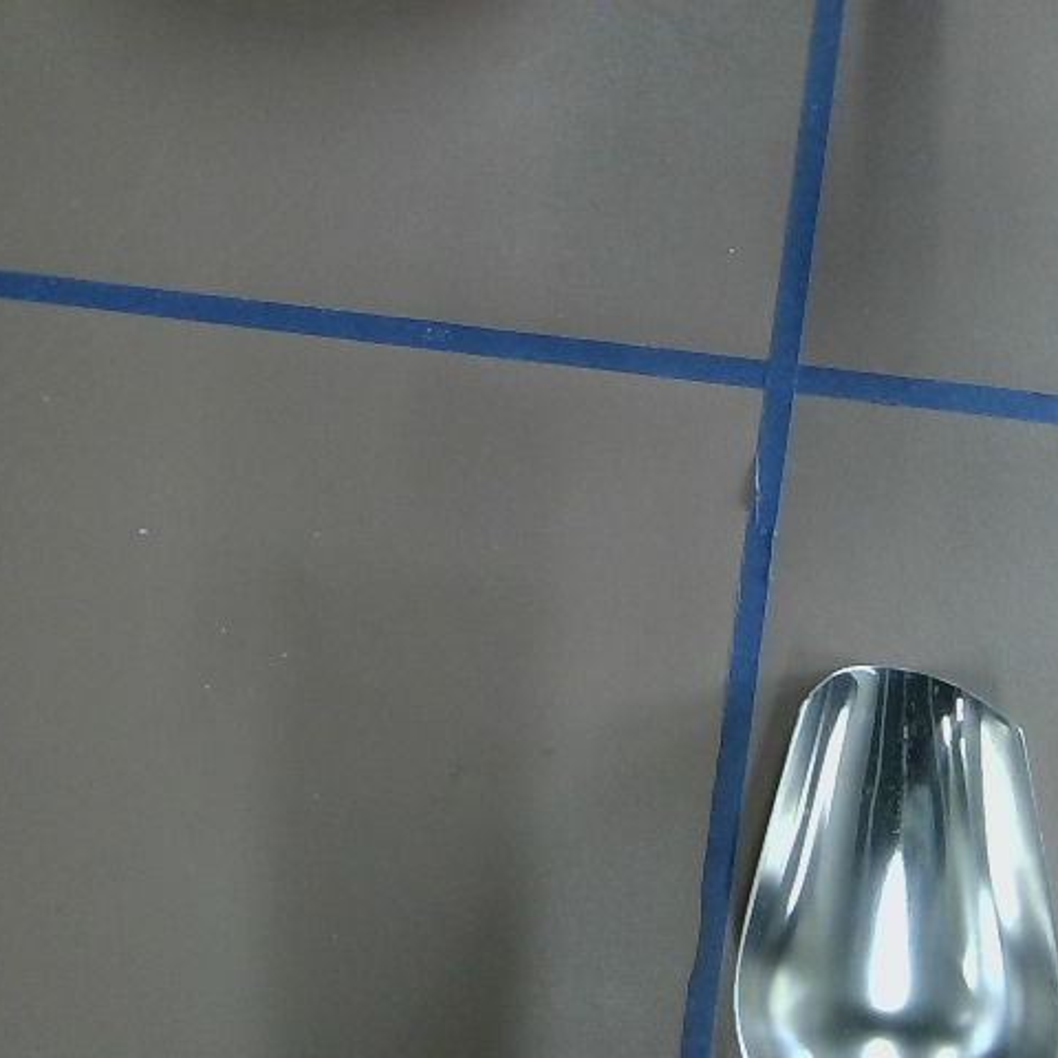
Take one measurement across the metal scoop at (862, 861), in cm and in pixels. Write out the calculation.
Physical span ≈ 9.3 cm
Opposite edges: (757, 861), (1043, 861)
Apparent span = 1043 - 757 = 286 px
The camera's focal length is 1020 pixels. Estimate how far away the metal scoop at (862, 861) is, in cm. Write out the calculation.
Depth = focal length * physical span / apparent span = 1020 * 9.3 / 286 = 33.2 cm
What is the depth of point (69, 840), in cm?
35.6
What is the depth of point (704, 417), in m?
0.349
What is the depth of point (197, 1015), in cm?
35.3
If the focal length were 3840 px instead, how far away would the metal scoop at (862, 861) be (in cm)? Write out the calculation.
Depth = focal length * physical span / apparent span = 3840 * 9.3 / 286 = 124.9 cm
